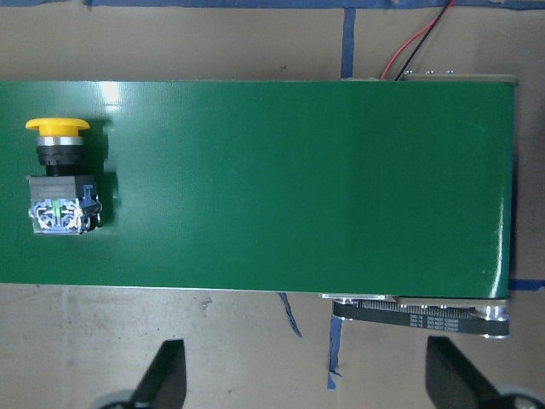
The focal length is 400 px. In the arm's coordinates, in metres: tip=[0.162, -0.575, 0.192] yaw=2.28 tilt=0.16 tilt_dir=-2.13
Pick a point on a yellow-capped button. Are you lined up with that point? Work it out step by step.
Yellow-capped button: at (49, 127)
Where the gripper would land: (300, 292)
Error right in the image ≈ -0.166 m
Error up in the image ≈ 0.118 m
Image right, in the arm's axes = (cos(yaw), sin(yaw)) = (cos(2.28), sin(2.28)) = (-0.651, 0.759)
Image up, in the arm's axes = (-sin(yaw), cos(yaw)) = (-0.759, -0.651)
Move = error right × image right + error up × image up = -0.166 × (-0.651, 0.759) + 0.118 × (-0.759, -0.651) = (0.019, -0.203) m
Goal = tip + move = (0.162, -0.575) + (0.019, -0.203) = (0.181, -0.778) m
Length of the move = √(0.019² + (-0.203)²) = 0.204 m
Lined up (within 0.02 m)? 0.204 ≥ 0.02, so no
